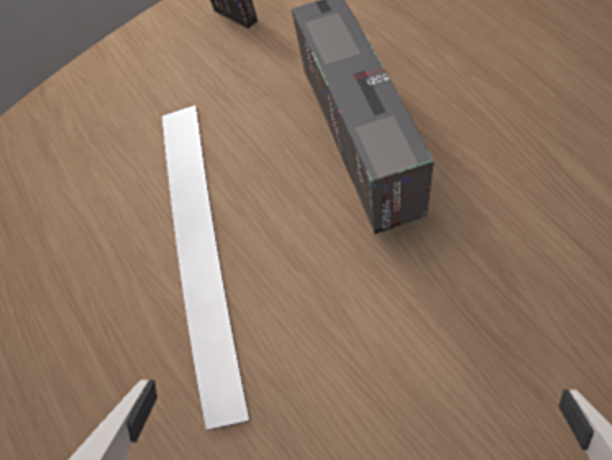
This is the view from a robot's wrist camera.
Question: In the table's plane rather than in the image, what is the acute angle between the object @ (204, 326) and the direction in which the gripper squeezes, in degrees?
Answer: 75

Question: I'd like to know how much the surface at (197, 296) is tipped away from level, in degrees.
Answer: 0

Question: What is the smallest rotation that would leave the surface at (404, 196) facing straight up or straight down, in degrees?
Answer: 90

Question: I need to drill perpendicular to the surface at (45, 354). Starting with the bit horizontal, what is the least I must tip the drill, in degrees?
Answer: 90

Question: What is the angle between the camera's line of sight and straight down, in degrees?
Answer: 27

